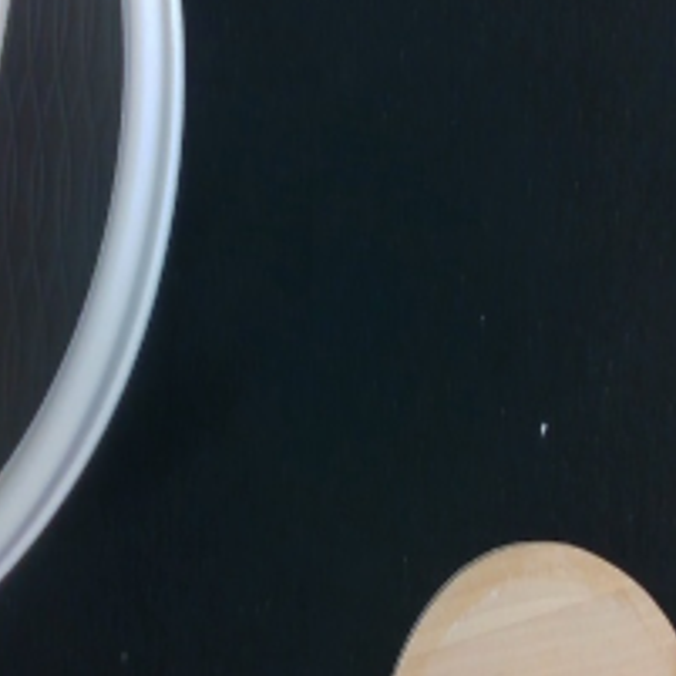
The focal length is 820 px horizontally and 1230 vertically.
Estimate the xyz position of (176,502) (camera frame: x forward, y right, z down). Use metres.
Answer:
(0.312, -0.061, 0.041)

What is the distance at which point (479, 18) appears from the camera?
318mm

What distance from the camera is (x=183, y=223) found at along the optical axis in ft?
1.030

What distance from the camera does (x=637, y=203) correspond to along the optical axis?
31.7 centimetres

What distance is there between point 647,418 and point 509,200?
75 mm

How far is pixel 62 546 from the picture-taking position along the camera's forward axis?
1.020 feet

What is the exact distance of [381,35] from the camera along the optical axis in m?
0.318

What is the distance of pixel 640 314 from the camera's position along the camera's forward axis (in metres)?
0.315

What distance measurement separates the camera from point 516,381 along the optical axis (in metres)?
0.313

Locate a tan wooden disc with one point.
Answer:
(543, 640)

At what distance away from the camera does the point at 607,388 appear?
12.36 inches

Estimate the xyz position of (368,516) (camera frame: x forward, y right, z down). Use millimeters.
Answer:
(311, 11, 45)

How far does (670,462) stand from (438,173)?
11.4 centimetres

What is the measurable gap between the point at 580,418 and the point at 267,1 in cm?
15.9

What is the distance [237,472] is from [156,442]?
1.24 inches
